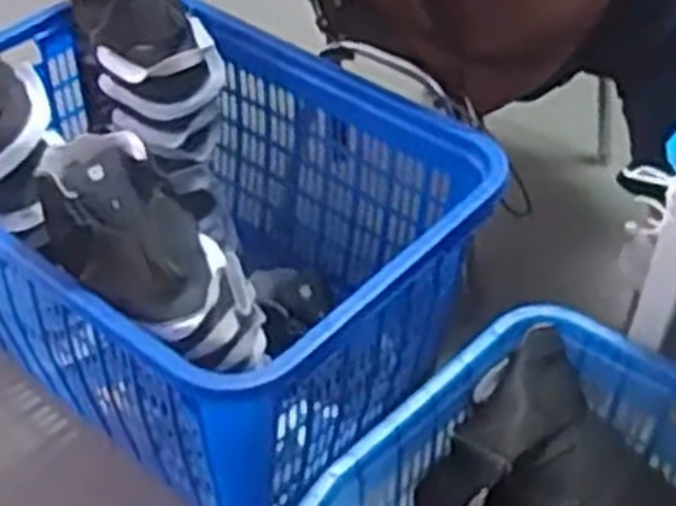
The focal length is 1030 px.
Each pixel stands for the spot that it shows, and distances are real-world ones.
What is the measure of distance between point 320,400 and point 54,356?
0.431m

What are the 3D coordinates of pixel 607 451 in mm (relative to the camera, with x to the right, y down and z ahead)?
(306, 225, 1179)

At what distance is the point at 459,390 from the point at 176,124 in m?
0.730

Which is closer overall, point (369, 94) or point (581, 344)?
point (581, 344)

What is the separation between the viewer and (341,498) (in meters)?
1.079

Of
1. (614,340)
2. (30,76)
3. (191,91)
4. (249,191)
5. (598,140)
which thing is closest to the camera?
(614,340)

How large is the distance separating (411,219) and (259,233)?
12.72 inches

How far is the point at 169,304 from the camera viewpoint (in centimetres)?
119.0

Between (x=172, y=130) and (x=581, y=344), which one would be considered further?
(x=172, y=130)

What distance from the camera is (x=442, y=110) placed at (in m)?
1.514

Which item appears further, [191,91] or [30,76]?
[191,91]

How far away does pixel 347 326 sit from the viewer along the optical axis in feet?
3.992

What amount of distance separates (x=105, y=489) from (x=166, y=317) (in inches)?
17.39

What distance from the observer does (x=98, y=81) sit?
5.458 ft

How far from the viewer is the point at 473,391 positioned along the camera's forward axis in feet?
3.965

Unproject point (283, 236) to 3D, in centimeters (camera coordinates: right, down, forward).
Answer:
(-9.5, -2.8, 179.1)

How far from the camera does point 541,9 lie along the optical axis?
4.790ft

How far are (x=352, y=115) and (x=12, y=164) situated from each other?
1.735 feet

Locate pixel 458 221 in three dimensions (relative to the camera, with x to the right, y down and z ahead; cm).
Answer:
(15.4, -4.1, 133.2)

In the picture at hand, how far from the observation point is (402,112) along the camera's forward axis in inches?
61.38

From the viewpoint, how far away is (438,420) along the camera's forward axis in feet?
3.875

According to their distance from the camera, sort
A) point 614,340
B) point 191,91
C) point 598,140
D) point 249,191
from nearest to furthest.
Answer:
point 614,340, point 191,91, point 249,191, point 598,140

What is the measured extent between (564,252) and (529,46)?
62.9 centimetres
